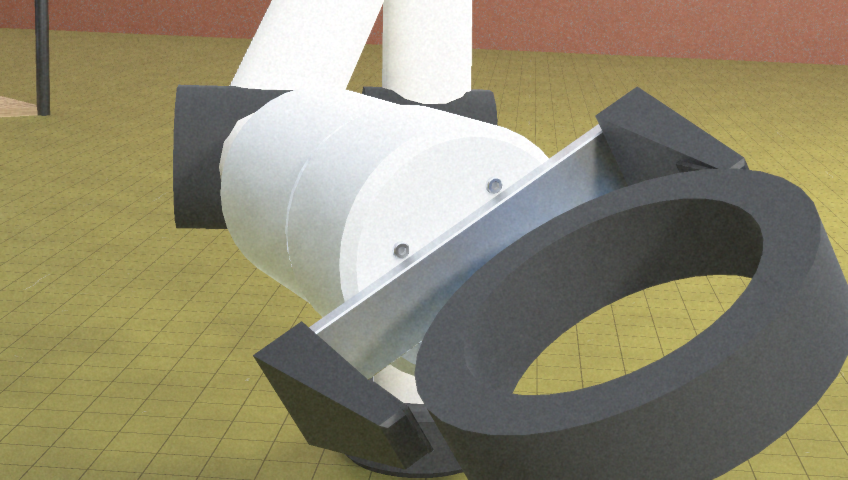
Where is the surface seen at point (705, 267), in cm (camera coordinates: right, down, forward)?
(7.3, 0.7, 37.3)

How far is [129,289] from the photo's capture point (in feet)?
3.518

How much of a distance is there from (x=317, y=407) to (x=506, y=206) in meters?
0.084

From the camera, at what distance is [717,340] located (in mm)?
302

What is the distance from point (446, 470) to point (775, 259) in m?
0.424

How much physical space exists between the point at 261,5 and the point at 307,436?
3175 millimetres

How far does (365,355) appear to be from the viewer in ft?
1.336

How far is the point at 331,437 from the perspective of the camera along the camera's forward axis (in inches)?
15.12

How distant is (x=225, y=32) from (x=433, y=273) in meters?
3.182

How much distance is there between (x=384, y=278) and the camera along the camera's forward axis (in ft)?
1.340

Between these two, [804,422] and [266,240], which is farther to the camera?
[804,422]

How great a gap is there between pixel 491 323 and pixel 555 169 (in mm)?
72

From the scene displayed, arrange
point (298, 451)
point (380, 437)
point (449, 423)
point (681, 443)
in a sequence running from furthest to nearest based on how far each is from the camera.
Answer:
point (298, 451) → point (380, 437) → point (449, 423) → point (681, 443)

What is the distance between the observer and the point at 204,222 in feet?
1.915

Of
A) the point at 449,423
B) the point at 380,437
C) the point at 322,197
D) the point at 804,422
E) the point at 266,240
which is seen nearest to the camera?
the point at 449,423

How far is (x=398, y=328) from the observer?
41.0 cm

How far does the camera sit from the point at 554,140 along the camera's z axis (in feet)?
6.402

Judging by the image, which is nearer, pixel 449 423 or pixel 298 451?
pixel 449 423

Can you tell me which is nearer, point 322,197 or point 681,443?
point 681,443

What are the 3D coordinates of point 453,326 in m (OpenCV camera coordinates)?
(0.007, 0.022, 0.362)

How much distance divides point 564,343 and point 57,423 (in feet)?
1.156

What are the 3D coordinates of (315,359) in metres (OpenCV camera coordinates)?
(-0.029, 0.031, 0.380)

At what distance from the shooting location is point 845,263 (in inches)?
49.47
